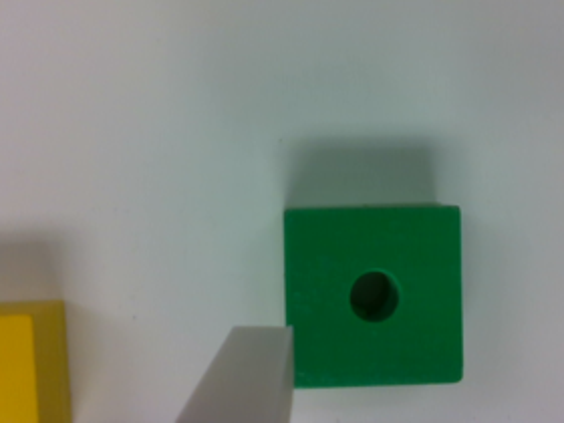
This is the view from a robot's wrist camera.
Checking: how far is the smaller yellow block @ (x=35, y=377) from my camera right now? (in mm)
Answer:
About 194 mm from the camera.
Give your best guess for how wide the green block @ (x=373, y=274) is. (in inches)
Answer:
2.1 in, roughly.
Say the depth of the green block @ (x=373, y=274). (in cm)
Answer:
Approximately 20.4 cm.
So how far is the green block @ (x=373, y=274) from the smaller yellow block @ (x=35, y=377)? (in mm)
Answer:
I get 111 mm.
